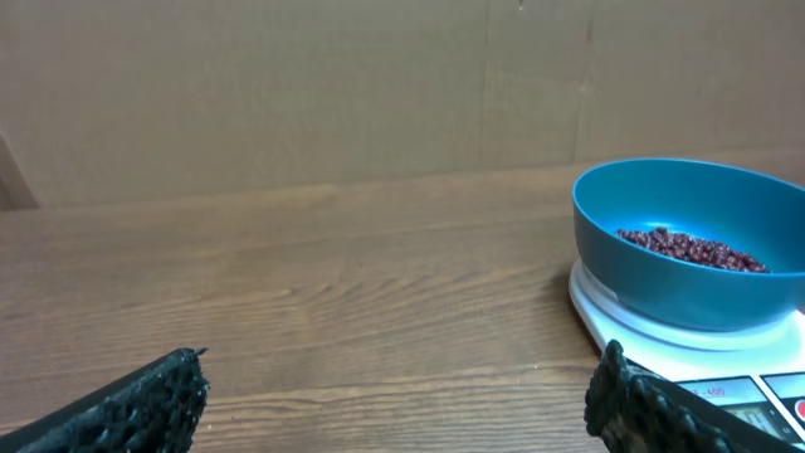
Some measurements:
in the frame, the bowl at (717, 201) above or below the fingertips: above
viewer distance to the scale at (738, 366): 0.262 m
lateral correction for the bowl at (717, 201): right
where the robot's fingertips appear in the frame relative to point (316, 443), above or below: above
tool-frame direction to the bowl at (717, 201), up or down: down
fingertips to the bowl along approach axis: 0.247 m
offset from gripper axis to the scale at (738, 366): right 0.218 m; down 0.124 m
